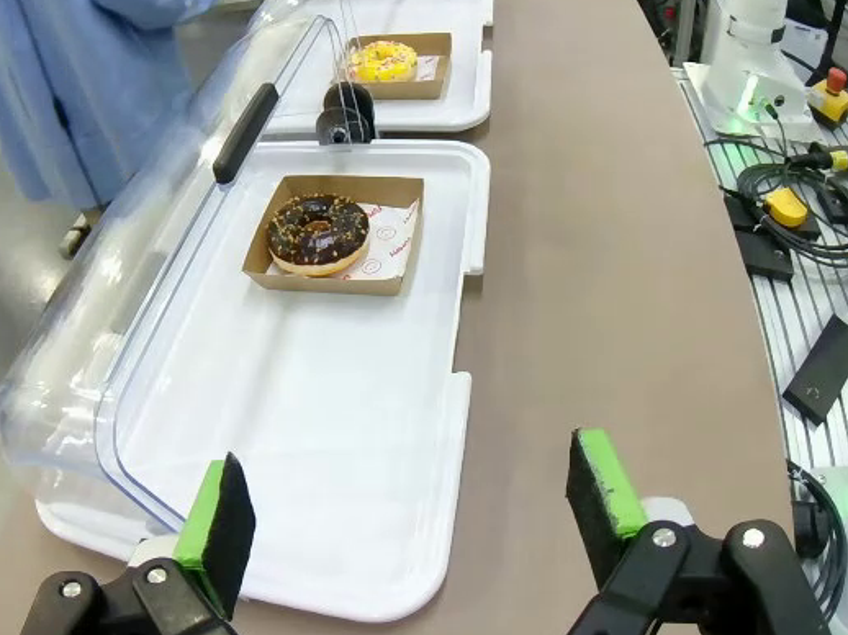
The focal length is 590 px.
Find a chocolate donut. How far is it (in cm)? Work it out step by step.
Location: (320, 231)
Endpoints: (267, 235), (367, 235)
Size in the image = 367 - 267 = 100 px
Actual size ~ 9.0 cm
Depth = focal length * actual size / size in the image = 590 * 9.0 / 100 = 53.1 cm
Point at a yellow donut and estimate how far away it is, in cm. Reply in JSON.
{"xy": [382, 63], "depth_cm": 71.5}
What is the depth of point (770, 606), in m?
0.063
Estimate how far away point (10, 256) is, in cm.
205.1
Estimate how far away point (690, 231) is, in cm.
50.5
